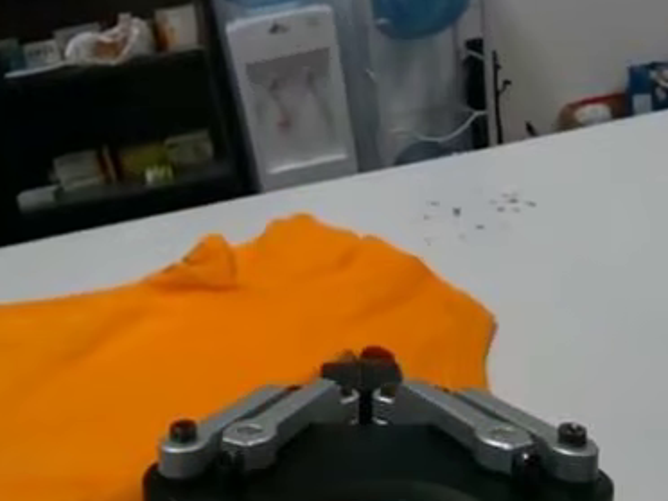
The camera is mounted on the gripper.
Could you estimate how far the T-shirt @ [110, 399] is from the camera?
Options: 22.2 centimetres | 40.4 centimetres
40.4 centimetres
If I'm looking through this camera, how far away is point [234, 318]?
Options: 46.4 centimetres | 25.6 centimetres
46.4 centimetres
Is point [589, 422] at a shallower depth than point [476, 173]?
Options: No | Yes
Yes
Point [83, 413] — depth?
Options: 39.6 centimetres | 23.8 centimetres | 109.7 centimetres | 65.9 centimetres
39.6 centimetres
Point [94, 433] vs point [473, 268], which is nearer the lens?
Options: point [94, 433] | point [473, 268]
point [94, 433]
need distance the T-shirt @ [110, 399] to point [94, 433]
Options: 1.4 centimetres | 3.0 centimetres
3.0 centimetres
